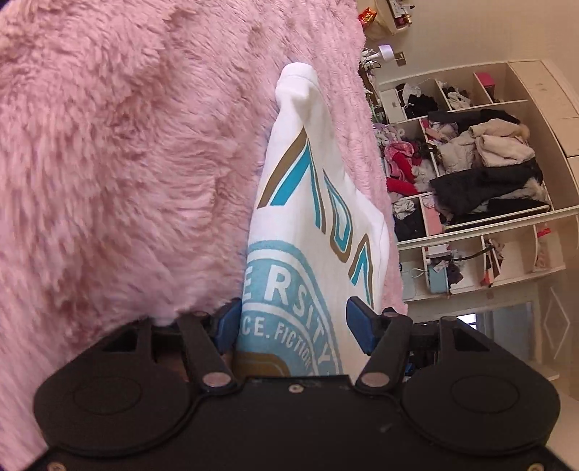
Input: Camera-to-spot at pixel <405, 119> range, in inches?
Output: Roughly 86.5 inches
Input: need distance the spot at pixel <284, 340> to the spot at pixel <151, 55>
(Unit: inches)
Output: Roughly 6.6 inches
Input: I want to know how far the spot at pixel <405, 119> is from the spot at pixel <252, 305>. (Unit: inches)
Output: Roughly 100.6 inches
Input: Is the spot at pixel <274, 79> at a shallower depth than the spot at pixel <483, 131>? True or false?
Output: True
Input: Quick sanity check: the spot at pixel <524, 214> more than 30 inches out from the camera? True or false?
Output: True
Input: Of the spot at pixel <151, 55> and the spot at pixel <284, 340>, is the latter farther from the camera? True or false?
Output: True
Input: Are the camera and the spot at pixel <252, 305> separated by more than 3 inches? True or false?
Output: True
Input: Roughly how far is the spot at pixel <274, 79> from the spot at pixel <483, 131> in the actual scene, in inches?
Output: Roughly 87.0 inches
